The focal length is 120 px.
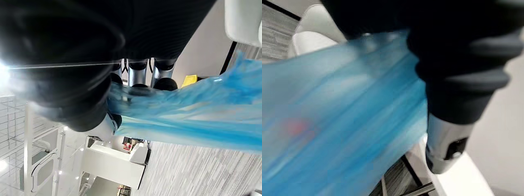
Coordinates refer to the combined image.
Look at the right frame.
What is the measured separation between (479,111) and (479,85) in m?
0.014

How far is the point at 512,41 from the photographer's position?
4.6 cm

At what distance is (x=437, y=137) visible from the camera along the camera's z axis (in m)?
0.071

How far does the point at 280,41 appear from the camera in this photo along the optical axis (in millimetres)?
973

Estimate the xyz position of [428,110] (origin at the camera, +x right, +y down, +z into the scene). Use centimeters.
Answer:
(1.8, 0.5, 6.9)

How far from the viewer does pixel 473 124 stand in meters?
0.062

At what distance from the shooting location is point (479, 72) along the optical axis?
0.169 ft

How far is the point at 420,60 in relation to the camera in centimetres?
6.2

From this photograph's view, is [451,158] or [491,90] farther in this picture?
[451,158]

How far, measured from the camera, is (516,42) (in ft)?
0.150

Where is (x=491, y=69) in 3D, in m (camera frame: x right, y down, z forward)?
(0.039, -0.013, 0.051)

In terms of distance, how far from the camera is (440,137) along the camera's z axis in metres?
0.069

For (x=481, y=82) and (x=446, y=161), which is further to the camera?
(x=446, y=161)

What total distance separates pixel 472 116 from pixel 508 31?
3.6 cm

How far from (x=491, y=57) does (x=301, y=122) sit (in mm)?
168

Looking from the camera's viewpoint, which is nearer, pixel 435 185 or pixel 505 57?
pixel 505 57

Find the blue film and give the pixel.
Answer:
(344, 114)
